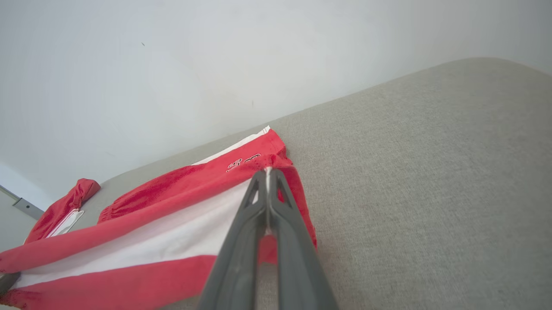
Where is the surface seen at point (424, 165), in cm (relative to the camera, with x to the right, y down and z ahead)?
(15.5, -0.6, 22.2)

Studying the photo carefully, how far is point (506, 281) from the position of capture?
0.136m

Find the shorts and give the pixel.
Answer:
(173, 233)

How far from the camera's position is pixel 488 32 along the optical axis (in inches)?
17.27

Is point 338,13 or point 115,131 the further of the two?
point 115,131

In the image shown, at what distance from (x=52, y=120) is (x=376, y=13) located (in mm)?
1013

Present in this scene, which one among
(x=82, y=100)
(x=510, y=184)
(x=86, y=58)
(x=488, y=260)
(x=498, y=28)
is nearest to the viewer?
(x=488, y=260)

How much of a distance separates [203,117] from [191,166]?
0.289 m

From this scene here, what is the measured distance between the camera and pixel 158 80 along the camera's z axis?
0.568 meters

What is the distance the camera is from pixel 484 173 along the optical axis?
7.58 inches

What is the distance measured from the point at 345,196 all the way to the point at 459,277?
112 mm

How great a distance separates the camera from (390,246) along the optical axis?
0.180 m

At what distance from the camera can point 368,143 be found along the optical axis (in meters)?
0.275

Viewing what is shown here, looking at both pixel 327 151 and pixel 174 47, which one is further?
pixel 174 47

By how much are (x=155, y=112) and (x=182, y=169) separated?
1.171 ft

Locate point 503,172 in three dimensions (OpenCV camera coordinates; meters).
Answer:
(0.208, 0.001, 0.186)

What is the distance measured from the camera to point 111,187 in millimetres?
547

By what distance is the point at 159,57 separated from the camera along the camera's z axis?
1.744 ft
